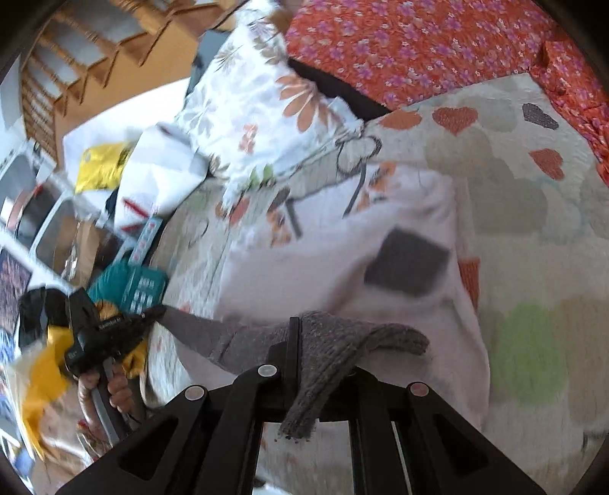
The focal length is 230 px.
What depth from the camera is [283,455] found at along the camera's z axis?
7.91 inches

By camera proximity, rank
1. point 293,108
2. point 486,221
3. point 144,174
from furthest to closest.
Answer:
point 144,174 → point 293,108 → point 486,221

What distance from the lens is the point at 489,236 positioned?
19.6cm

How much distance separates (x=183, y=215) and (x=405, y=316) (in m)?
0.850

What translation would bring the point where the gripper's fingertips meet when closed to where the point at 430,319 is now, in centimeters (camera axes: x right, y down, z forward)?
(12.2, 1.7, 6.4)

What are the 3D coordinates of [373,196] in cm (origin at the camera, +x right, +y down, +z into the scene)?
(10.3, -9.4, 31.3)

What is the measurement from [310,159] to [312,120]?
0.092 meters

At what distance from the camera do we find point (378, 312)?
0.225m

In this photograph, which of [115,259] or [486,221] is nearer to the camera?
[486,221]

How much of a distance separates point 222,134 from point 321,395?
639mm

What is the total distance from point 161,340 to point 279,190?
0.498 m

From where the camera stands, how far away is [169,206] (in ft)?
2.604

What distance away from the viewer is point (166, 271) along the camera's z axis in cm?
72.4

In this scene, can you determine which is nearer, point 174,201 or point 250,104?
point 250,104

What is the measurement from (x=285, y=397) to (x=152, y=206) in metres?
0.930

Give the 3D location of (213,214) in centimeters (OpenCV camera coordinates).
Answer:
(-28.0, -15.3, 70.5)

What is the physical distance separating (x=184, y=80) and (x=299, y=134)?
56.4cm

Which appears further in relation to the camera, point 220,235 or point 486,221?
point 220,235

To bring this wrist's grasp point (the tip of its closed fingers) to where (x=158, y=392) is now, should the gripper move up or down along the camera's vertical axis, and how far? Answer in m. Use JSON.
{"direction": "down", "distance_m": 0.300}

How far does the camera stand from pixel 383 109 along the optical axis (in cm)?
44.2

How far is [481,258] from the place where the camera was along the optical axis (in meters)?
0.193

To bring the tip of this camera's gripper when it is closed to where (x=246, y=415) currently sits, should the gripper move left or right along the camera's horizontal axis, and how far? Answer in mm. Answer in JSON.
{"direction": "left", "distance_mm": 17}

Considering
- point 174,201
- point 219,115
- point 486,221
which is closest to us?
point 486,221

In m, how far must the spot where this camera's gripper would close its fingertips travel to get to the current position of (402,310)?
0.131

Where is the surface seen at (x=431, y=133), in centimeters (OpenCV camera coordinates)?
(21.6, -21.3, 30.1)

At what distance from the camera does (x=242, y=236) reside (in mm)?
527

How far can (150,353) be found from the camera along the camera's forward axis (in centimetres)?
54.2
